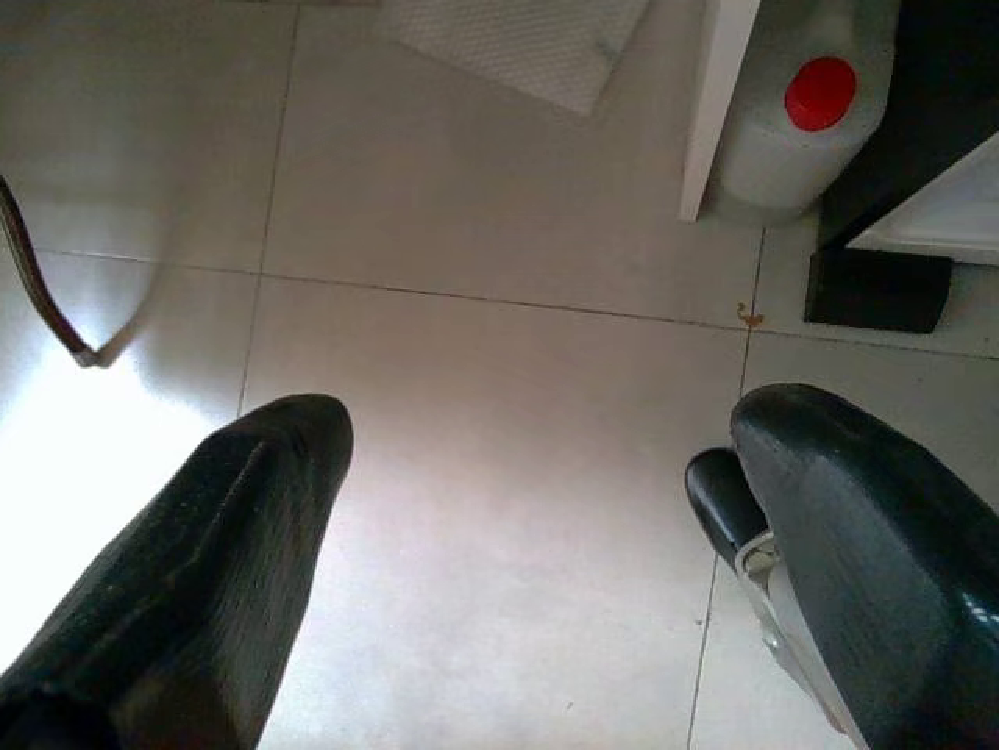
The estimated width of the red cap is 0.042 metres.
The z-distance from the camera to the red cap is 0.414 metres.
